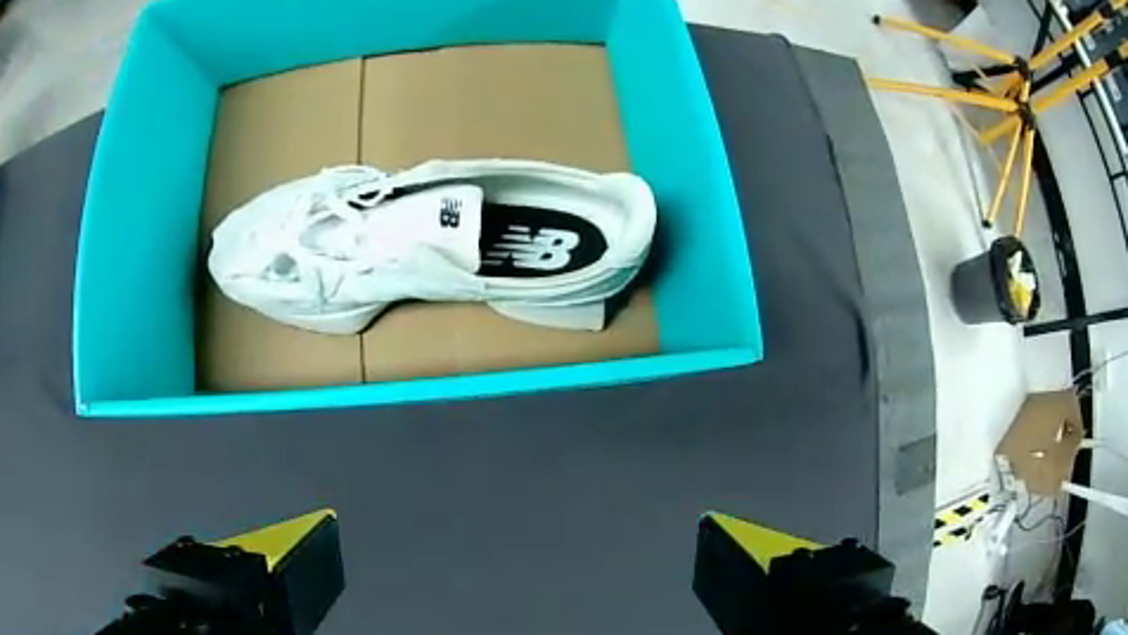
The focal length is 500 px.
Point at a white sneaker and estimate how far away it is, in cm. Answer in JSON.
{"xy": [539, 240], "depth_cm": 30.4}
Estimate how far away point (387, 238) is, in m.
0.256
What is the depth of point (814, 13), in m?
1.307
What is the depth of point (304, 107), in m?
0.358
